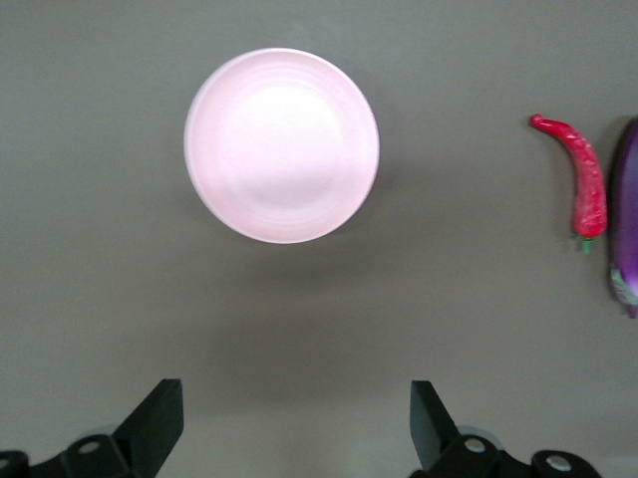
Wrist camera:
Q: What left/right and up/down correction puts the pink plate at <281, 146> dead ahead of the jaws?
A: left by 3.3cm / up by 14.3cm
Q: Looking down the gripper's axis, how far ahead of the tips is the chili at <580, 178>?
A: roughly 27.7cm
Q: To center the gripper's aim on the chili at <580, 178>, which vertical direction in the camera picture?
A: up
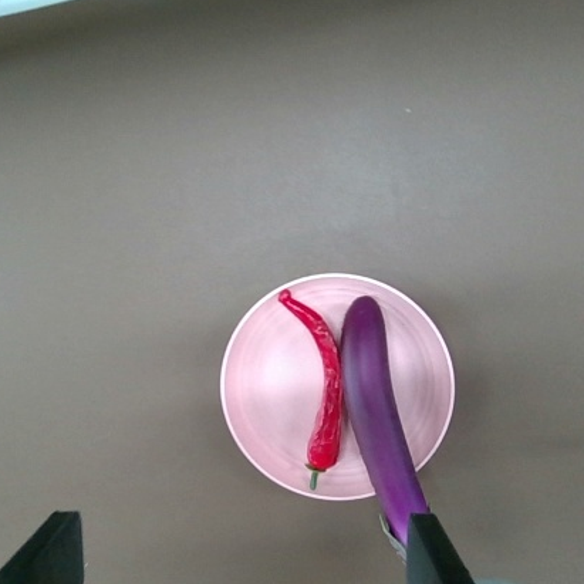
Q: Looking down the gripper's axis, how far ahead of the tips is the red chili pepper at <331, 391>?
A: roughly 30.4cm
